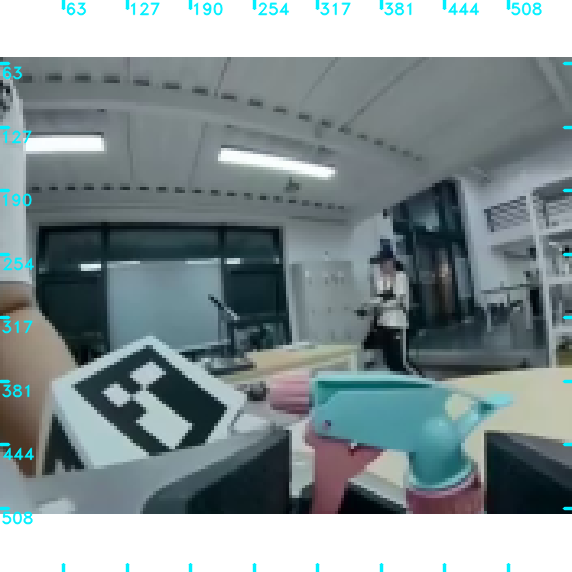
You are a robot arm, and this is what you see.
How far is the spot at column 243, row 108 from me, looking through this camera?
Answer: From where the picture was taken, the spot at column 243, row 108 is about 7.4 ft away.
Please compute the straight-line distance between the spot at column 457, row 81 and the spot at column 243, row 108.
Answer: A straight line from the spot at column 457, row 81 to the spot at column 243, row 108 would be 6.2 ft long.
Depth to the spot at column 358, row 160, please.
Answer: From the lens, the spot at column 358, row 160 is about 10.5 ft away.
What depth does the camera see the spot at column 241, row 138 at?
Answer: Looking through the camera, the spot at column 241, row 138 is about 9.2 ft away.
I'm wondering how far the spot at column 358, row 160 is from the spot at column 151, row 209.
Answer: The real-world distance between the spot at column 151, row 209 and the spot at column 358, row 160 is approximately 9.2 ft.
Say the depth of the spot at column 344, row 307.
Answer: The camera is separated from the spot at column 344, row 307 by 13.5 ft.
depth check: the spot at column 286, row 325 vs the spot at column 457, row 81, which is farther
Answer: Of the two, the spot at column 286, row 325 and the spot at column 457, row 81, the farther is the spot at column 286, row 325.
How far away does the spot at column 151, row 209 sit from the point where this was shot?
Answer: Looking through the camera, the spot at column 151, row 209 is about 12.3 ft away.
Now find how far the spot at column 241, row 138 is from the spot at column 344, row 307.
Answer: The straight-line distance between the spot at column 344, row 307 and the spot at column 241, row 138 is 8.8 ft.
